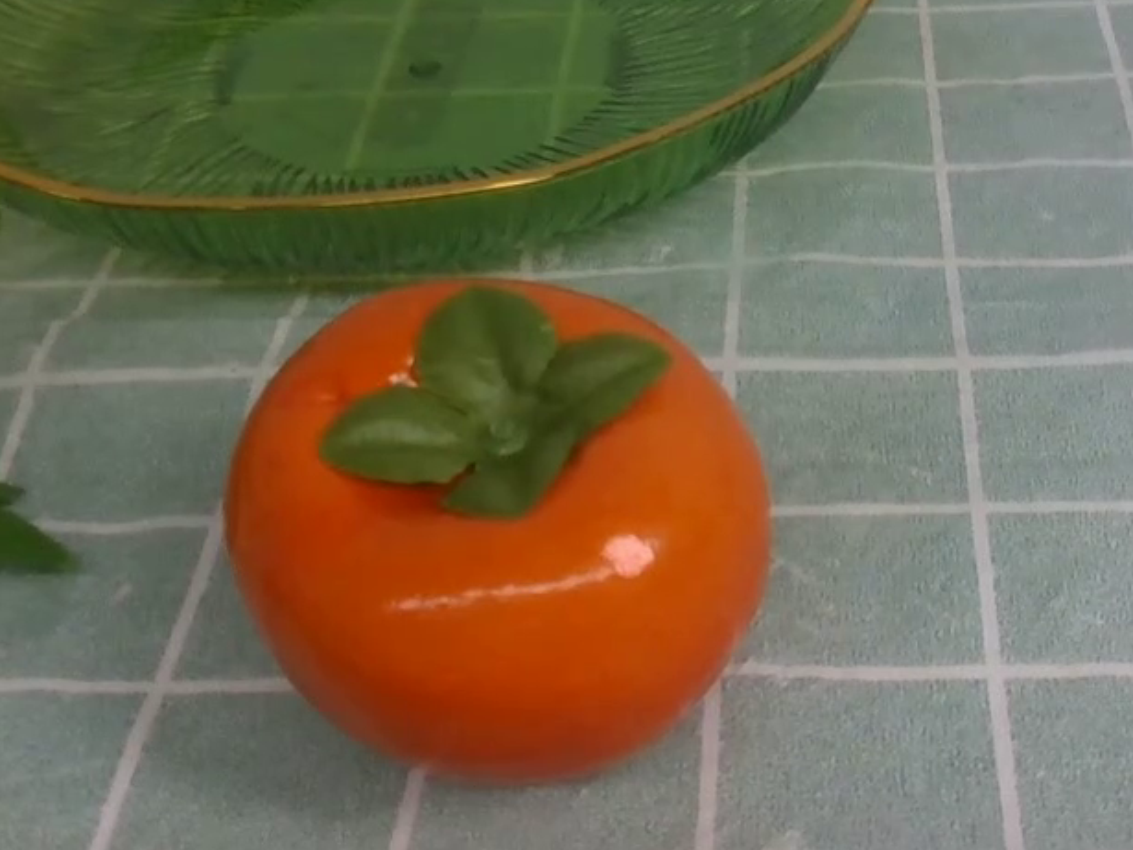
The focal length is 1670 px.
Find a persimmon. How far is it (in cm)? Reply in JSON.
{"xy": [496, 535], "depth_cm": 24.1}
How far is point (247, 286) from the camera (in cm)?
38.2
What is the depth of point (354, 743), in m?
0.29
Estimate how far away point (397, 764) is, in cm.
28.2
